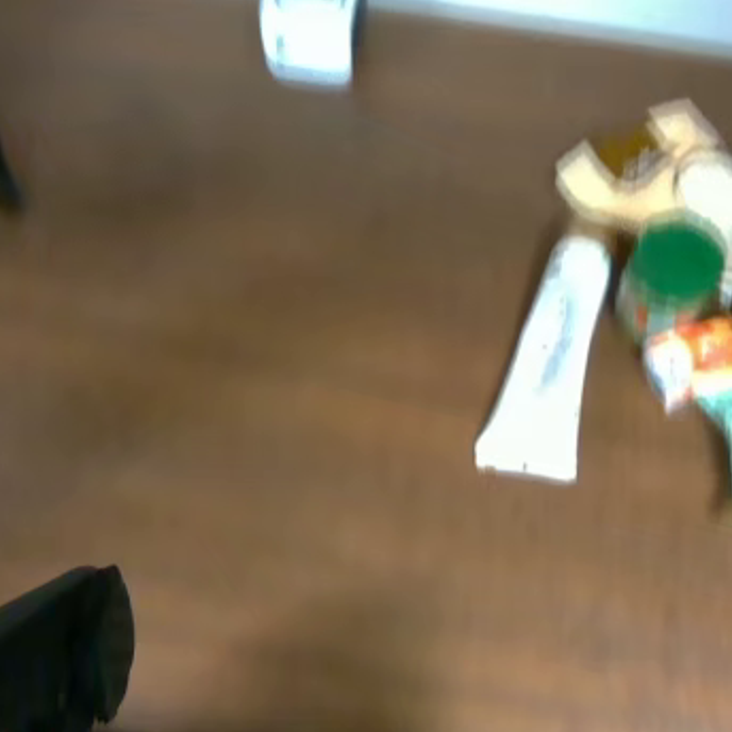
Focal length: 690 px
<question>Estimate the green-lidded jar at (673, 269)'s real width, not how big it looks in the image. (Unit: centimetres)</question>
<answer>6.9 centimetres</answer>
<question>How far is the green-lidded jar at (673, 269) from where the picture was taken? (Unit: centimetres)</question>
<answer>50.6 centimetres</answer>
